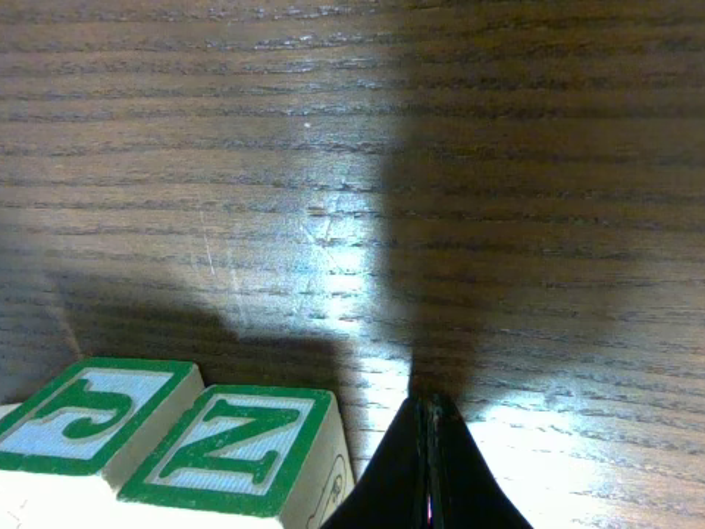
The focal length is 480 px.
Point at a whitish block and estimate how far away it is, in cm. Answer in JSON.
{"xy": [246, 469], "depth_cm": 8.0}
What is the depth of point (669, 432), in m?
0.087
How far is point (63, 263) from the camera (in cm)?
9.3
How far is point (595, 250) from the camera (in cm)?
7.5
